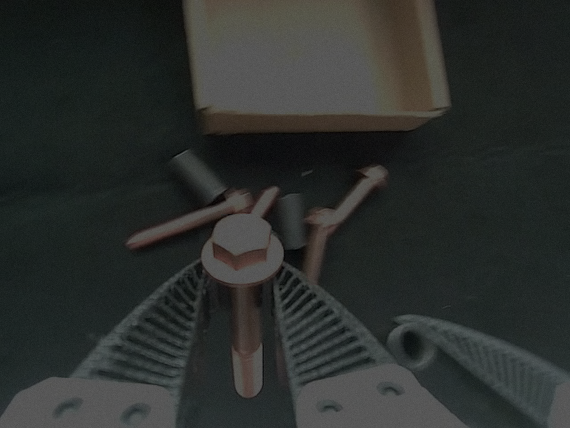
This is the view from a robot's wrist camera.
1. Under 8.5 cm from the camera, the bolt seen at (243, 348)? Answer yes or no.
no
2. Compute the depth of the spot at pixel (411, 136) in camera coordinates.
approximately 30.0 cm
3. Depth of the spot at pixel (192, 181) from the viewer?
approximately 24.9 cm
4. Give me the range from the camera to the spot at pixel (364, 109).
approximately 28.0 cm
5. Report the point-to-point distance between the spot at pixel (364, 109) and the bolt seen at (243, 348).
approximately 19.6 cm
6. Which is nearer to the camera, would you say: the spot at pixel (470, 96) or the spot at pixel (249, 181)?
the spot at pixel (249, 181)
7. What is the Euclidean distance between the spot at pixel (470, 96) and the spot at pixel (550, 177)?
approximately 9.0 cm
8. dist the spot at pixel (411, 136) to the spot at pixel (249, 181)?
approximately 12.7 cm
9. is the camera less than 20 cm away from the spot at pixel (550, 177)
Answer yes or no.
no
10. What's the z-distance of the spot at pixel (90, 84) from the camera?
approximately 26.0 cm
